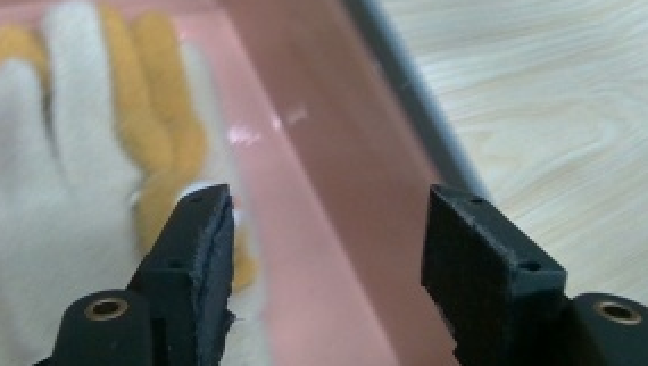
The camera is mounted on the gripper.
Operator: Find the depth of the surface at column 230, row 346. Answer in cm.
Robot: 16.7 centimetres
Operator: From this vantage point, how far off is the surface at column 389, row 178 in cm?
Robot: 18.8 centimetres
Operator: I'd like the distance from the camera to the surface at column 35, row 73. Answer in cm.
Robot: 17.8 centimetres
